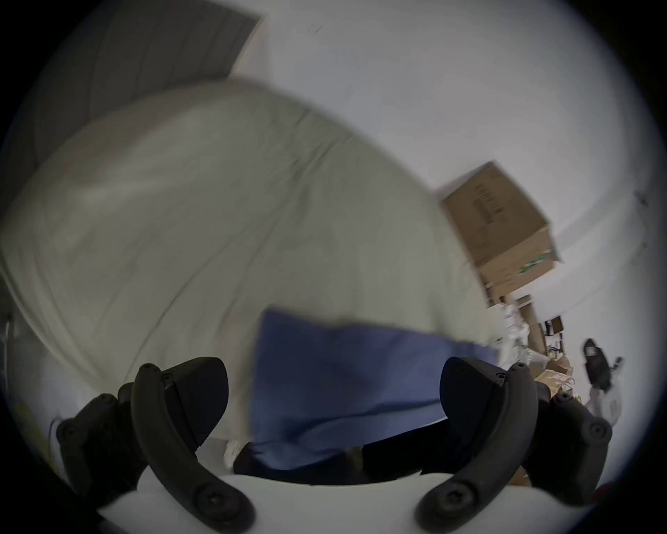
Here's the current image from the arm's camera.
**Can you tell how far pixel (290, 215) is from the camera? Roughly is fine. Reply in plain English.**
From where the picture was taken, pixel (290, 215) is about 28 centimetres away.

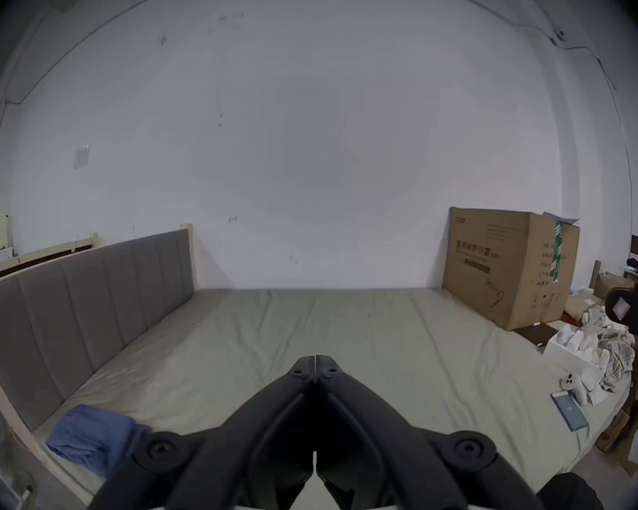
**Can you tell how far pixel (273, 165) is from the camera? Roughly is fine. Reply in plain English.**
From where the picture was taken, pixel (273, 165) is about 112 centimetres away.

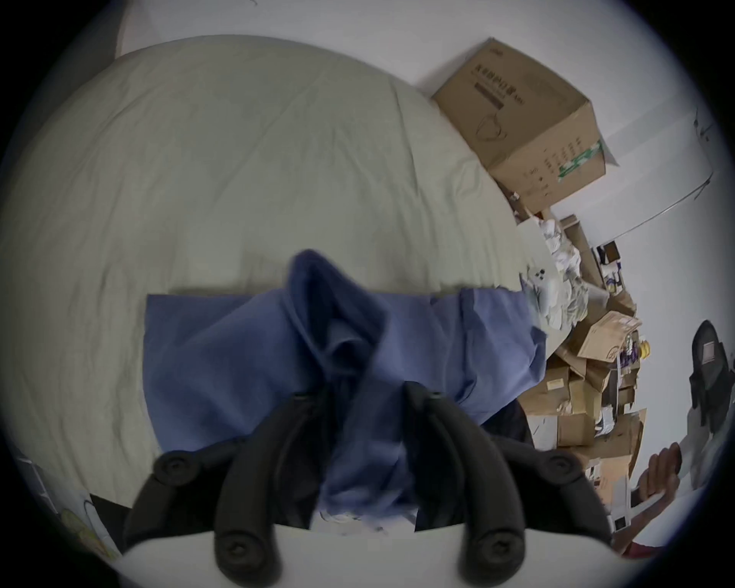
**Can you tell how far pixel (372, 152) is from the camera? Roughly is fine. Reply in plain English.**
From where the picture was taken, pixel (372, 152) is about 27 centimetres away.

